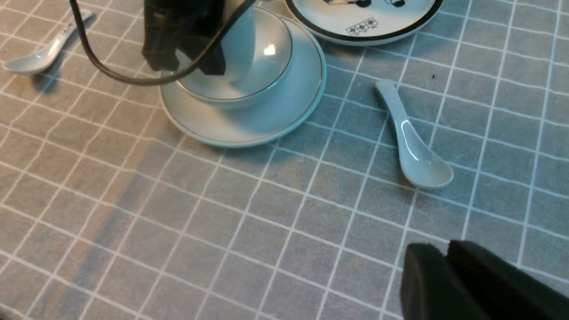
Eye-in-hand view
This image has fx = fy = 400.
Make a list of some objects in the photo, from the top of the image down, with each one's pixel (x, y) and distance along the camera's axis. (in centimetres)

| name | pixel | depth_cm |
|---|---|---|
| white bowl | [273, 59] | 40.7 |
| white ceramic spoon | [37, 62] | 46.7 |
| white saucer plate | [299, 94] | 42.6 |
| white ceramic spoon | [421, 166] | 38.9 |

